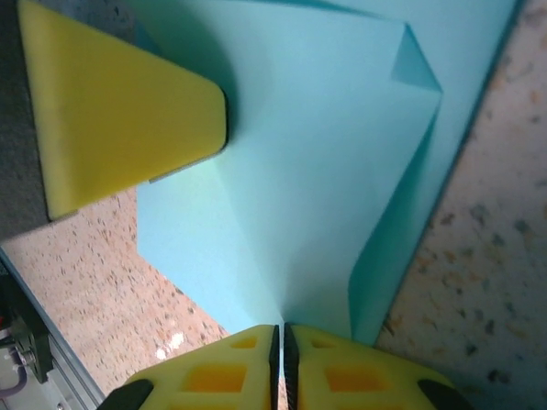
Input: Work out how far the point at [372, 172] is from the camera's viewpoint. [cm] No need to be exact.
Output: About 6 centimeters
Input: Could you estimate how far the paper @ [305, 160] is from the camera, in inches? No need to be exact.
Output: About 3 inches
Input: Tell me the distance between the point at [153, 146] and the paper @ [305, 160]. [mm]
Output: About 30 millimeters
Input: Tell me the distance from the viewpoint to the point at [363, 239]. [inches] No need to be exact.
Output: About 3 inches
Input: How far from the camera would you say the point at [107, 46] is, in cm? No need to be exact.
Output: About 6 centimeters
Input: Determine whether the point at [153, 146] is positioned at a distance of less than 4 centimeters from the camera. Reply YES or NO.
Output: NO
